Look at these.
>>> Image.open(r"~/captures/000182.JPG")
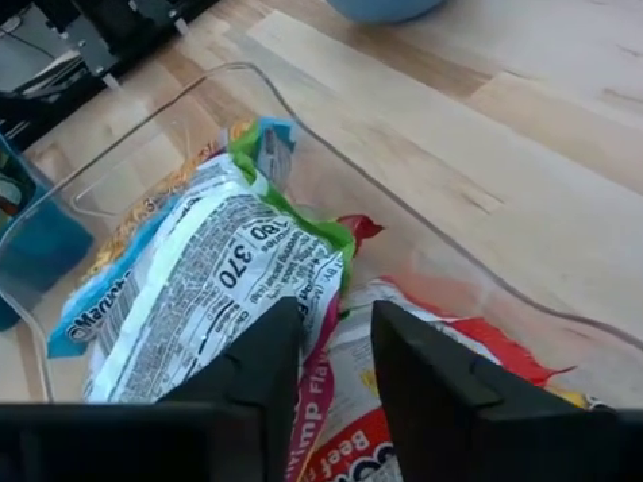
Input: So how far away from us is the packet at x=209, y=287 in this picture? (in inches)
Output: ~5.5 inches
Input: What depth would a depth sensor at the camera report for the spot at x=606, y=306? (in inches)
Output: ~8.3 inches
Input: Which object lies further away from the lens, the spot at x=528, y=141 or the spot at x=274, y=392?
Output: The spot at x=528, y=141
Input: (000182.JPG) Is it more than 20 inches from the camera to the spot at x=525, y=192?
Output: No
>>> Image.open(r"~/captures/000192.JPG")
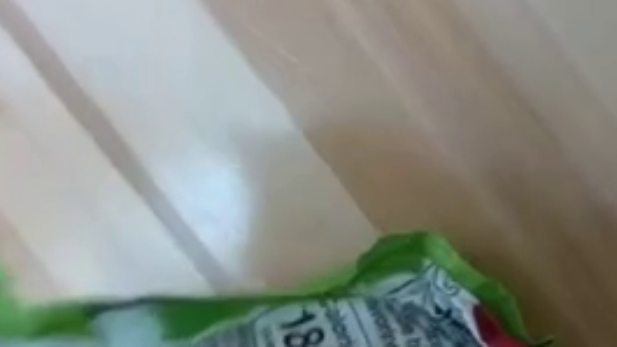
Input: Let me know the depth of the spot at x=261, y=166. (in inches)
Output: ~5.2 inches
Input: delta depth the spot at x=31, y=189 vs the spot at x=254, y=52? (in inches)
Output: ~2.0 inches
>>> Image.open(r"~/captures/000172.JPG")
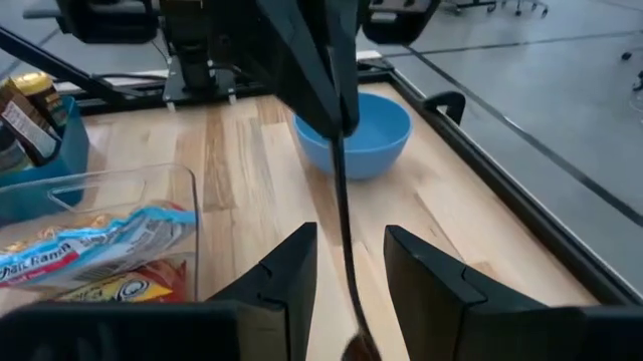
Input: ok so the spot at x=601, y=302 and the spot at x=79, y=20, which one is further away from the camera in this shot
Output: The spot at x=601, y=302
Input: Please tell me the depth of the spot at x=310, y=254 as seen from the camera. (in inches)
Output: ~3.3 inches
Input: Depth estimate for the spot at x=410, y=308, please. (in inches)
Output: ~3.2 inches
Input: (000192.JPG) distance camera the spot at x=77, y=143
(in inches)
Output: ~6.3 inches
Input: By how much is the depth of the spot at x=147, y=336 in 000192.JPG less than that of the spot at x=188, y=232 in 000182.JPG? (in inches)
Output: 1.3 inches
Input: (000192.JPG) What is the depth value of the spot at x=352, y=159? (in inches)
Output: ~4.7 inches
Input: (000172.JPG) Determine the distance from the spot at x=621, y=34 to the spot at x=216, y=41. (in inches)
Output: ~199.4 inches
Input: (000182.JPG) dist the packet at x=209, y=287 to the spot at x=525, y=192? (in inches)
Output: ~7.7 inches
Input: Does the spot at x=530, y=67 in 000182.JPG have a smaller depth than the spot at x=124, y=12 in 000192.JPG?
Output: No
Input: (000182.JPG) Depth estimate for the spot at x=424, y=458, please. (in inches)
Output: ~2.9 inches
